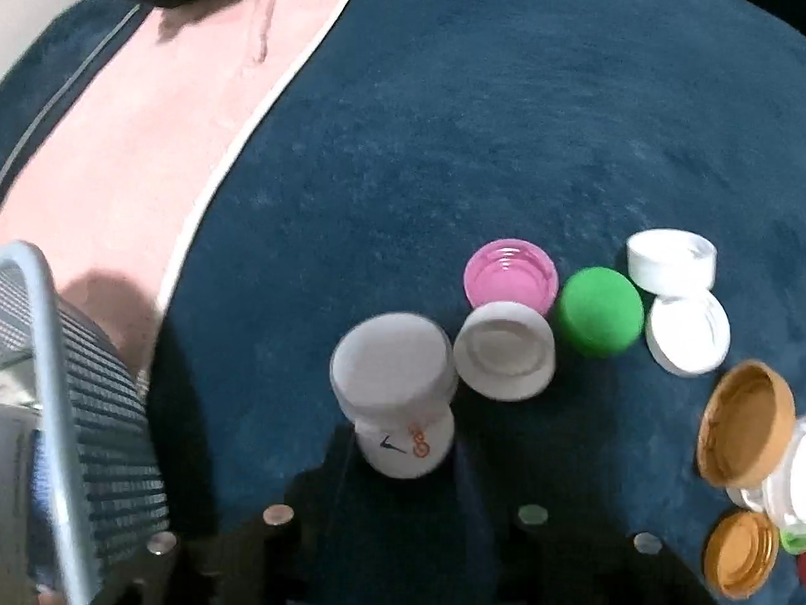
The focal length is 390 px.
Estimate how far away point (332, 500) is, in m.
0.089
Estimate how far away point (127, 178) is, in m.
0.204
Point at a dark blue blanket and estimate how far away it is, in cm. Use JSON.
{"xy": [565, 99], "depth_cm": 13.7}
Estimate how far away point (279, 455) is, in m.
0.140
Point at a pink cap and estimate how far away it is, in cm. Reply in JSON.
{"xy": [512, 270], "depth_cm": 12.2}
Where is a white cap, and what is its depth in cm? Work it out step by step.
Pixel: (505, 350)
Endpoints: (504, 301), (504, 400)
Size in pixels = 400 - 301 = 99 px
True size ≈ 2.9 cm
Distance = focal length × true size / size in pixels = 390 × 2.9 / 99 = 11.4 cm
